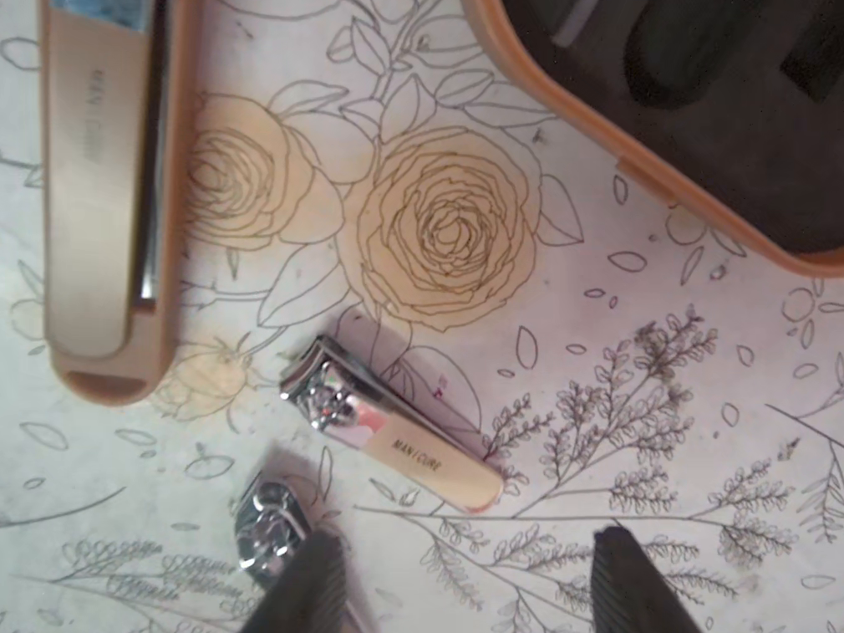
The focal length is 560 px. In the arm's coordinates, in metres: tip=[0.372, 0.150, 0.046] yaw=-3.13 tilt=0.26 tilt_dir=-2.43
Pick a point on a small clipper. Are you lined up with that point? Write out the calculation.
Small clipper: at (392, 443)
Going straight down, the gripper lands at: (441, 463)
Gap right in the image ≈ -0.011 m
Gap up in the image ≈ 0.008 m
Image right, in the arm's axes = (cos(yaw), sin(yaw)) = (cos(-3.13), sin(-3.13)) = (-1.000, -0.012)
Image up, in the arm's axes = (-sin(yaw), cos(yaw)) = (0.012, -1.000)
Move = gap right × image right + gap up × image up = -0.011 × (-1.000, -0.012) + 0.008 × (0.012, -1.000) = (0.011, -0.008) m
Target = tip + move = (0.372, 0.150) + (0.011, -0.008) = (0.383, 0.142) m
Distance to move = √(0.011² + (-0.008)²) = 0.014 m
Lined up (within 0.02 m)? 0.014 < 0.02, so yes
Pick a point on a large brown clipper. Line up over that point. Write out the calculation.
Large brown clipper: at (110, 104)
Going straight down, the gripper lands at: (441, 463)
Gap right in the image ≈ -0.050 m
Gap up in the image ≈ 0.071 m
Image right, in the arm's axes = (cos(yaw), sin(yaw)) = (cos(-3.13), sin(-3.13)) = (-1.000, -0.012)
Image up, in the arm's axes = (-sin(yaw), cos(yaw)) = (0.012, -1.000)
Move = gap right × image right + gap up × image up = -0.050 × (-1.000, -0.012) + 0.071 × (0.012, -1.000) = (0.051, -0.070) m
Target = tip + move = (0.372, 0.150) + (0.051, -0.070) = (0.423, 0.080) m
Distance to move = √(0.051² + (-0.070)²) = 0.087 m
Lined up before moving (within 0.02 m)? 0.087 ≥ 0.02, so no
